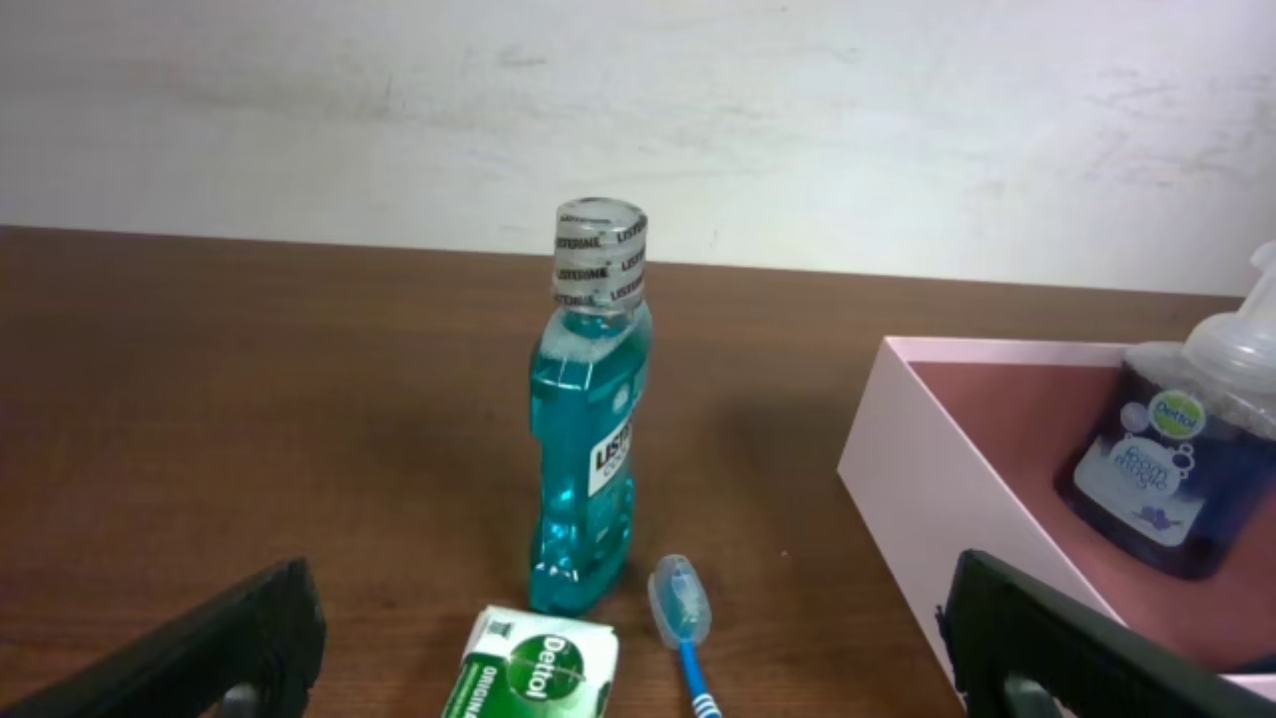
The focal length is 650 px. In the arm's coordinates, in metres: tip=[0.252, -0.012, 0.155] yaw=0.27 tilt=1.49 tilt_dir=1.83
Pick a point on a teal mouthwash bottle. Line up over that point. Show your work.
Teal mouthwash bottle: at (595, 340)
Where the gripper would land: below the picture
Gap right in the picture: about -0.012 m
Gap up in the picture: about 0.131 m
Picture right, in the arm's axes = (cos(yaw), sin(yaw)) = (cos(0.27), sin(0.27)) = (0.964, 0.267)
Picture up, in the arm's axes = (-sin(yaw), cos(yaw)) = (-0.267, 0.964)
Move = gap right * picture right + gap up * picture up = -0.012 * (0.964, 0.267) + 0.131 * (-0.267, 0.964) = (-0.047, 0.123) m
Target = tip + move = (0.252, -0.012) + (-0.047, 0.123) = (0.205, 0.111) m
Length of the move = sqrt((-0.047)^2 + 0.123^2) = 0.132 m
Lined up before the move (within 0.02 m)? 0.132 >= 0.02, so no
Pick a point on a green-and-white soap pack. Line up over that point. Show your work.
Green-and-white soap pack: at (539, 665)
Where the gripper would land: below the picture
Gap right in the picture: about -0.021 m
Gap up in the picture: about 0.076 m
Picture right, in the arm's axes = (cos(yaw), sin(yaw)) = (cos(0.27), sin(0.27)) = (0.964, 0.267)
Picture up, in the arm's axes = (-sin(yaw), cos(yaw)) = (-0.267, 0.964)
Move = gap right * picture right + gap up * picture up = -0.021 * (0.964, 0.267) + 0.076 * (-0.267, 0.964) = (-0.041, 0.068) m
Target = tip + move = (0.252, -0.012) + (-0.041, 0.068) = (0.211, 0.056) m
Length of the move = sqrt((-0.041)^2 + 0.068^2) = 0.079 m
Lined up before the move (within 0.02 m)? 0.079 >= 0.02, so no
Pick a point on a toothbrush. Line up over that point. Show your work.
Toothbrush: at (674, 591)
Where the gripper would land: below the picture
Gap right in the picture: about 0.031 m
Gap up in the picture: about 0.122 m
Picture right, in the arm's axes = (cos(yaw), sin(yaw)) = (cos(0.27), sin(0.27)) = (0.964, 0.267)
Picture up, in the arm's axes = (-sin(yaw), cos(yaw)) = (-0.267, 0.964)
Move = gap right * picture right + gap up * picture up = 0.031 * (0.964, 0.267) + 0.122 * (-0.267, 0.964) = (-0.003, 0.126) m
Target = tip + move = (0.252, -0.012) + (-0.003, 0.126) = (0.249, 0.114) m
Length of the move = sqrt((-0.003)^2 + 0.126^2) = 0.126 m
Lined up before the move (within 0.02 m)? 0.126 >= 0.02, so no
